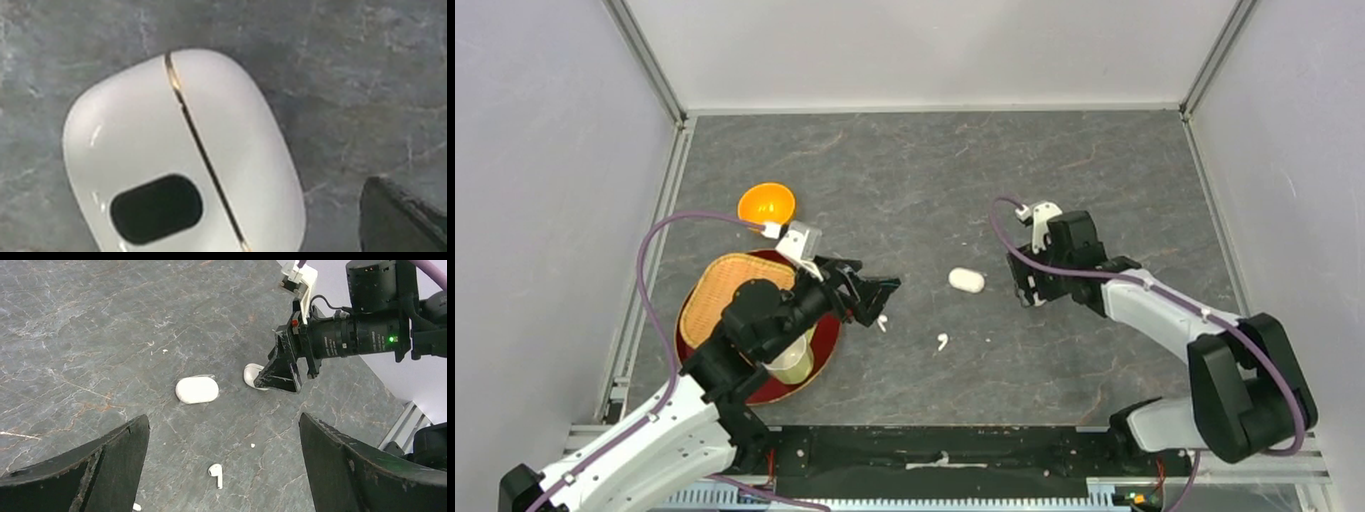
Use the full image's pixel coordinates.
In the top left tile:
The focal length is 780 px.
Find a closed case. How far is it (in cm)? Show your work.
Position in the image: (185, 179)
Edge pixels: (88, 223), (280, 137)
Size in the image = sqrt((280 - 88)^2 + (223 - 137)^2) = 210 px
Real size ≈ 4.3 cm
Depth = focal length * real size / size in the image = 780 * 4.3 / 210 = 16.0 cm
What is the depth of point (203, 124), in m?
0.154
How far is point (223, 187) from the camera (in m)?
0.155
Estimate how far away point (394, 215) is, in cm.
12.7
